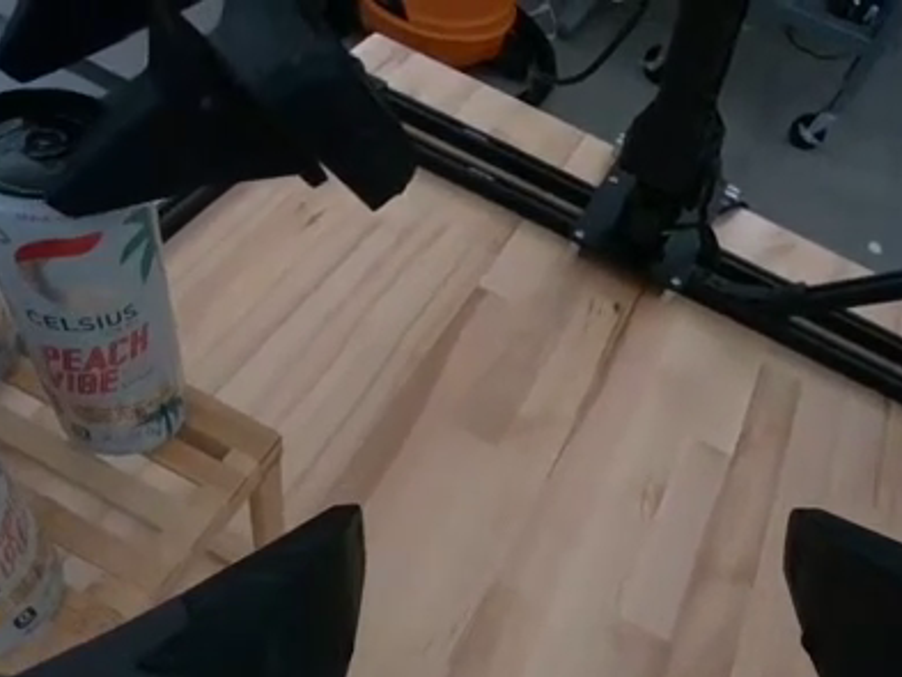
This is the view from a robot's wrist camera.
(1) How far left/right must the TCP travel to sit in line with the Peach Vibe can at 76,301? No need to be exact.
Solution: left: 16 centimetres
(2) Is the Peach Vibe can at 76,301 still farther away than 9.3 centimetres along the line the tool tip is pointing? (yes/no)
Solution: yes
